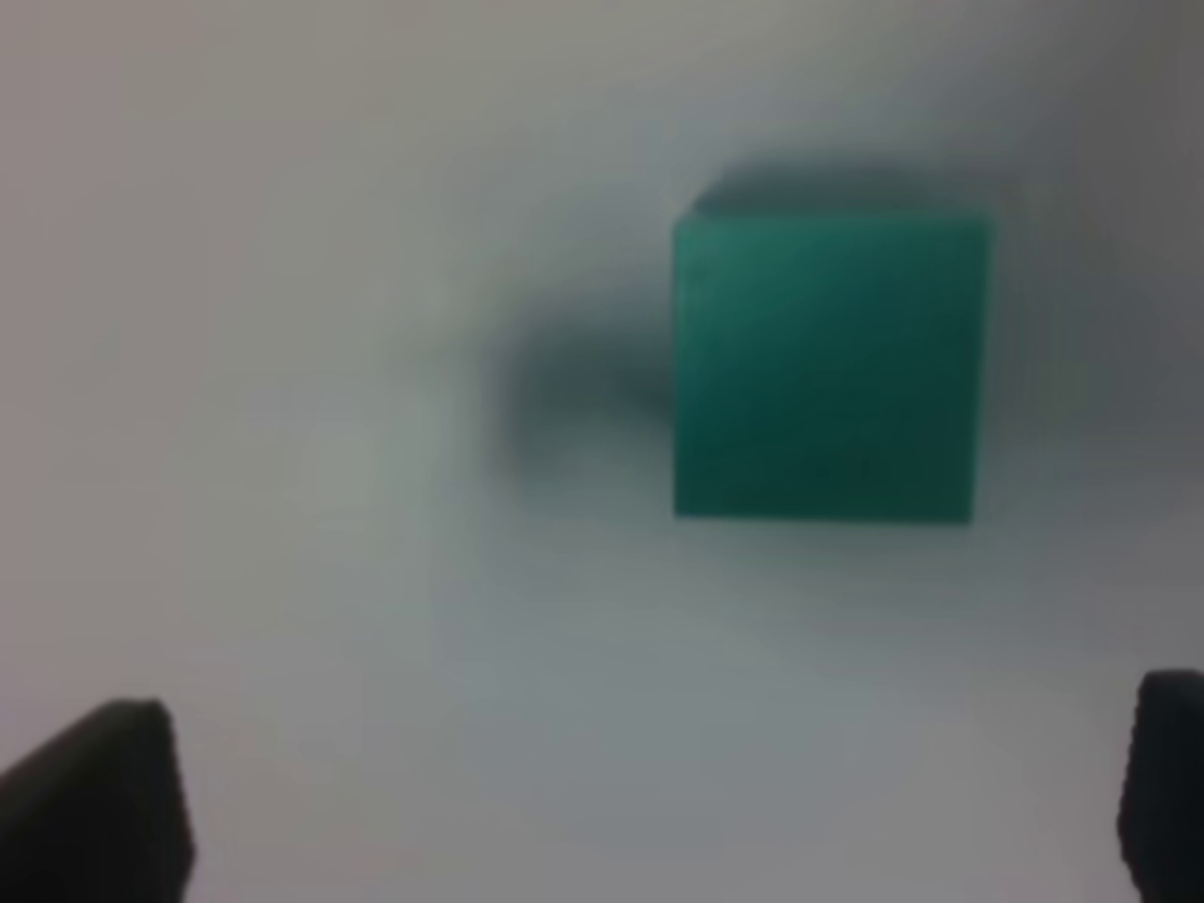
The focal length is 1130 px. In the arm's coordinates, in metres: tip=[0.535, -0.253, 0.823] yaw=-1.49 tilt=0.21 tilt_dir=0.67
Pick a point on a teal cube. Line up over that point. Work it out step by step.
Teal cube: pixel (828, 365)
Spot straight below the gripper: (674, 554)
Error right in the image ≈ 0.022 m
Error up in the image ≈ 0.034 m
Image right, in the arm's axes = (cos(yaw), sin(yaw)) = (cos(-1.49), sin(-1.49)) = (0.081, -0.997)
Image up, in the arm's axes = (-sin(yaw), cos(yaw)) = (0.997, 0.081)
Move = error right × image right + error up × image up = 0.022 × (0.081, -0.997) + 0.034 × (0.997, 0.081) = (0.036, -0.019) m
Target = tip + move = (0.535, -0.253) + (0.036, -0.019) = (0.571, -0.272) m
Length of the move = √(0.036² + (-0.019)²) = 0.041 m
Lined up before the move (within 0.02 m)? 0.041 ≥ 0.02, so no
